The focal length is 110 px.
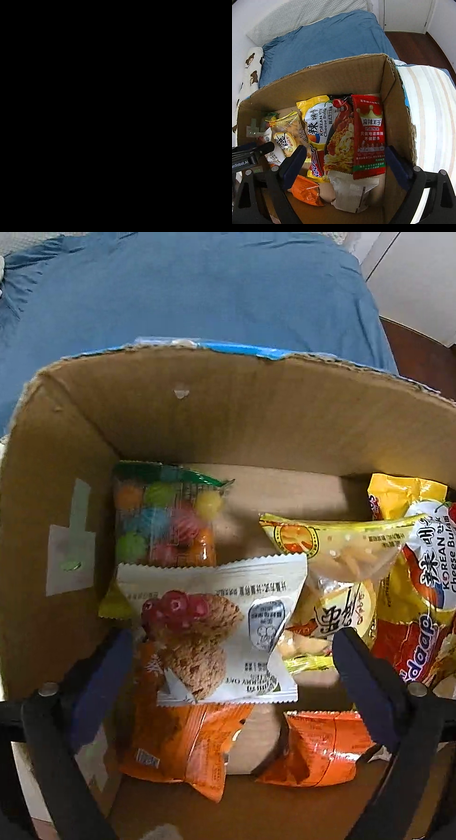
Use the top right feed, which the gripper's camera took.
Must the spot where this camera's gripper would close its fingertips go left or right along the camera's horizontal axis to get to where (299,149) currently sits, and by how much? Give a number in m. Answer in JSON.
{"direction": "left", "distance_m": 0.047}

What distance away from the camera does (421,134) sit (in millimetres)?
153

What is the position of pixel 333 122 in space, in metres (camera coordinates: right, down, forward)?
(-0.016, 0.016, 0.163)

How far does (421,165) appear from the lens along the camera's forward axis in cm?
14.2

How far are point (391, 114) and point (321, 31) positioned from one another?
99.7 cm

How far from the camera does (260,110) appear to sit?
226mm

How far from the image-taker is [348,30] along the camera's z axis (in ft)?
2.198

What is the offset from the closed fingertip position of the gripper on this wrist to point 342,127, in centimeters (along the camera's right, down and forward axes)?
(-0.4, -1.9, 3.1)

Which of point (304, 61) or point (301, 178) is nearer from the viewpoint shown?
point (301, 178)

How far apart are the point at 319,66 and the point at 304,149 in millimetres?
94

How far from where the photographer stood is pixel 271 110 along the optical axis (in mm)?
237

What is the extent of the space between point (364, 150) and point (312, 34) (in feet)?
3.404

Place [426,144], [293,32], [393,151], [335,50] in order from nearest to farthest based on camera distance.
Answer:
[393,151], [426,144], [335,50], [293,32]

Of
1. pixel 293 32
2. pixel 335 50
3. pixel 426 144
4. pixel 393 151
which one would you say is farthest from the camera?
pixel 293 32

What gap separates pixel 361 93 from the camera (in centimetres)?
18.4

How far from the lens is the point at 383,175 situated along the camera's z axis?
15.8 centimetres

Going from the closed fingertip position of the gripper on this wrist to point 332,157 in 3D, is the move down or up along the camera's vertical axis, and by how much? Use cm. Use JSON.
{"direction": "down", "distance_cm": 2.7}

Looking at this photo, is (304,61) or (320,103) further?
(304,61)

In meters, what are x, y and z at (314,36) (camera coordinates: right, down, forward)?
(-0.260, -0.681, 0.754)

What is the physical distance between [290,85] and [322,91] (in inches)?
2.13

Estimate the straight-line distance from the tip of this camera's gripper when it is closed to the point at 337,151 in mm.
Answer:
31

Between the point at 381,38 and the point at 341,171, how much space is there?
804 mm

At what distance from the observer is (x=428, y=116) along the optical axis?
15.4 cm

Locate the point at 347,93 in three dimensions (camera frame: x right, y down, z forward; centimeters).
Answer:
(0.7, -3.3, 18.2)

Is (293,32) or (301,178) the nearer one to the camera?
(301,178)

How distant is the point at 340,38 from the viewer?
673 mm

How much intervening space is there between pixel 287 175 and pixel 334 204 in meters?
0.170
